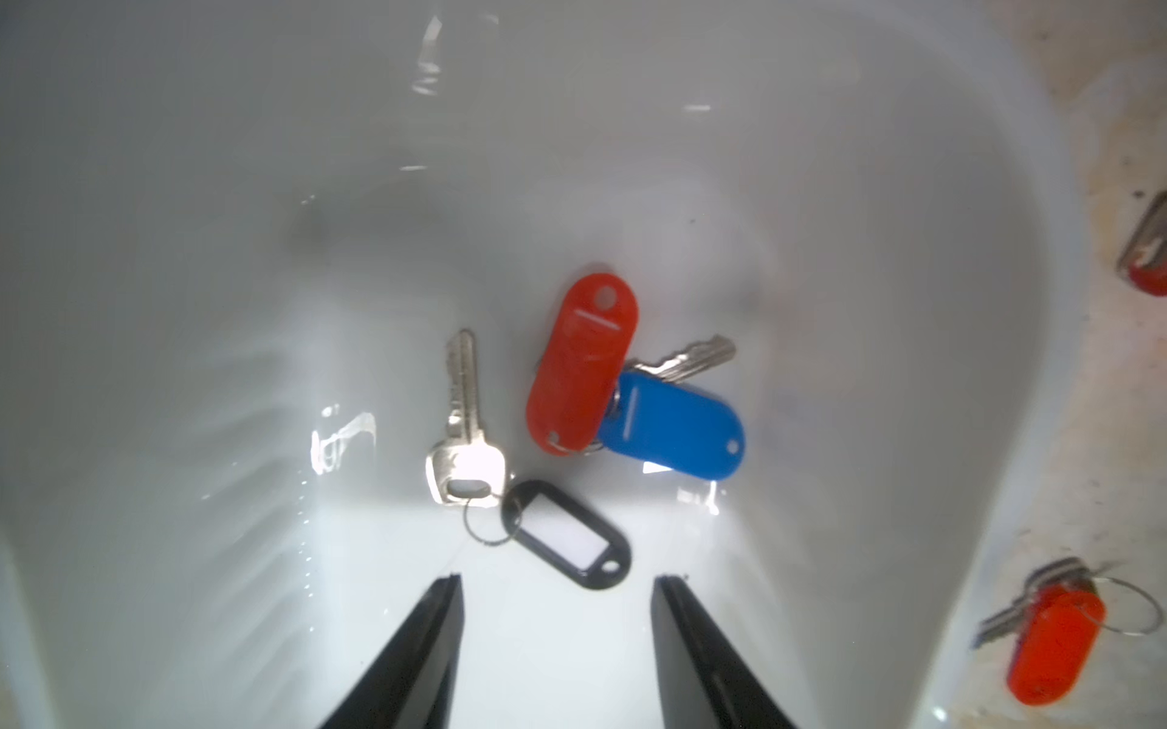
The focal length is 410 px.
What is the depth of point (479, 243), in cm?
11.1
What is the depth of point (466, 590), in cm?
14.0
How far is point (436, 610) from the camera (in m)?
0.079
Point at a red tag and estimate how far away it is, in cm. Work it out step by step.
Position in the image: (581, 366)
Opposite edges: (549, 452), (614, 275)
Size in pixels = √((614 − 549)² + (452 − 275)²) = 189 px
Physical size ≈ 4.9 cm
Depth = focal length × physical size ÷ size in pixels = 410 × 4.9 ÷ 189 = 10.6 cm
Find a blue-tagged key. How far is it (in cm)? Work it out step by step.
Position in the image: (670, 426)
Opposite edges: (663, 465), (689, 390)
Size in pixels = √((689 − 663)² + (465 − 390)²) = 79 px
Physical size ≈ 2.1 cm
Depth = focal length × physical size ÷ size in pixels = 410 × 2.1 ÷ 79 = 10.9 cm
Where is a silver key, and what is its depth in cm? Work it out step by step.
Position in the image: (464, 459)
Opposite edges: (466, 330), (466, 503)
Size in pixels = 503 − 330 = 173 px
Physical size ≈ 5.3 cm
Depth = focal length × physical size ÷ size in pixels = 410 × 5.3 ÷ 173 = 12.6 cm
